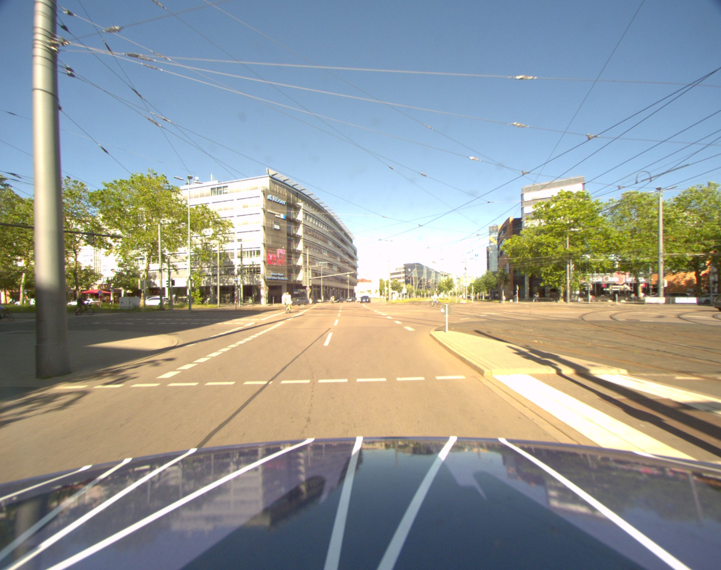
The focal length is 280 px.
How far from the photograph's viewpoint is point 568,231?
51.8 metres

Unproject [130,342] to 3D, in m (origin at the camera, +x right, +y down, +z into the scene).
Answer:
(-9.01, 2.27, 10.69)

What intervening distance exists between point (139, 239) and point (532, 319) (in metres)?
45.4

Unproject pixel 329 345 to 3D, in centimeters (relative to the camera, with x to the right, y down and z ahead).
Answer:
(-107, 204, 925)

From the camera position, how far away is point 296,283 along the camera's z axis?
62151mm

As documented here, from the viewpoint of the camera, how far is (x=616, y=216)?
5003cm

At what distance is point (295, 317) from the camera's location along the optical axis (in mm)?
20508

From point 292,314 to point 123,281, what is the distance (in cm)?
5031

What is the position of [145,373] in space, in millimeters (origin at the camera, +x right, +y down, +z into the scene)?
(-5107, 2093, 6437)

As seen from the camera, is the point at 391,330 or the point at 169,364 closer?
the point at 169,364

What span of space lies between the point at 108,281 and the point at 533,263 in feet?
271

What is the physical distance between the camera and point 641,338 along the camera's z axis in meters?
9.72

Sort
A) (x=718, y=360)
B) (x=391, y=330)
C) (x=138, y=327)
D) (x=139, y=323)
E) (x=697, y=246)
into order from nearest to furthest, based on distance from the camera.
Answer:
(x=718, y=360)
(x=391, y=330)
(x=138, y=327)
(x=139, y=323)
(x=697, y=246)

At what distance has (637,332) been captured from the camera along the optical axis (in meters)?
11.0

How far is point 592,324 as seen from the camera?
1394 cm

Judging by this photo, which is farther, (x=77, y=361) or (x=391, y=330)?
(x=391, y=330)

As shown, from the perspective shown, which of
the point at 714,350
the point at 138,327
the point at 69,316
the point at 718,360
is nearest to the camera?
the point at 718,360

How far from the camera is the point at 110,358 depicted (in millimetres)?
7986

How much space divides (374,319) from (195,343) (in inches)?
407

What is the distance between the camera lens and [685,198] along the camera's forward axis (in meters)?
49.6

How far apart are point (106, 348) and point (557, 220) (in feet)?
193

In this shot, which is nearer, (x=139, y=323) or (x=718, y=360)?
(x=718, y=360)

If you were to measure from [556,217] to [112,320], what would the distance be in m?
62.0
